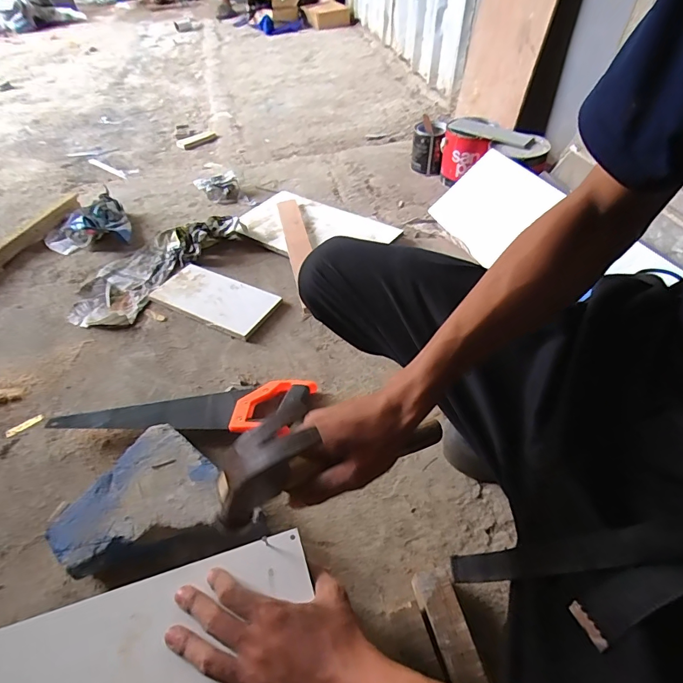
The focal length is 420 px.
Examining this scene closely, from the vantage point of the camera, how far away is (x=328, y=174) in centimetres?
134.7

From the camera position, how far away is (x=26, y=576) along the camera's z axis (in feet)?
1.887

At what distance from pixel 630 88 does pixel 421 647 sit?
562 millimetres

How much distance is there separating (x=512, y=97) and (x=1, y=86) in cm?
239.1

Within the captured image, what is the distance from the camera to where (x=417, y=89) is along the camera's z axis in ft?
6.535

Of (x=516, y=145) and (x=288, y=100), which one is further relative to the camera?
(x=288, y=100)

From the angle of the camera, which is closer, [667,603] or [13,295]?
[667,603]

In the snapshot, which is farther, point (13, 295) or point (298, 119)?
point (298, 119)

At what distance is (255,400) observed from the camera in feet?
2.386

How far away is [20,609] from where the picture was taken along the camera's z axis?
0.550 m

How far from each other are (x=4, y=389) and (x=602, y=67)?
157.8cm

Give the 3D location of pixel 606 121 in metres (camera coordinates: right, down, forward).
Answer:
(0.195, -0.162, 0.302)

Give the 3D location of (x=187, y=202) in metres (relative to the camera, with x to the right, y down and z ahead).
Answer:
(-0.455, -0.410, 1.233)

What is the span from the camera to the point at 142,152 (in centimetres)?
155.0

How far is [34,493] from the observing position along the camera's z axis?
65.6 cm

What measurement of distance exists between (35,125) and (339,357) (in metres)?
1.787

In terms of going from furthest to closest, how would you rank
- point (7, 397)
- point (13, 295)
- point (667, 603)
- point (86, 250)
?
point (86, 250) > point (13, 295) > point (7, 397) > point (667, 603)

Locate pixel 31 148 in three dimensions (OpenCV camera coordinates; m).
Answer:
(-1.168, -0.730, 1.588)

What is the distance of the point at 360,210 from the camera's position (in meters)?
1.185

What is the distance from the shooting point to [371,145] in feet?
4.959

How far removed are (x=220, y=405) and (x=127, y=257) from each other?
56.8 centimetres

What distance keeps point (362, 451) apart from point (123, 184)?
53.64 inches

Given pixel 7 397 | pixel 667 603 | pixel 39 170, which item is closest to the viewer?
pixel 667 603
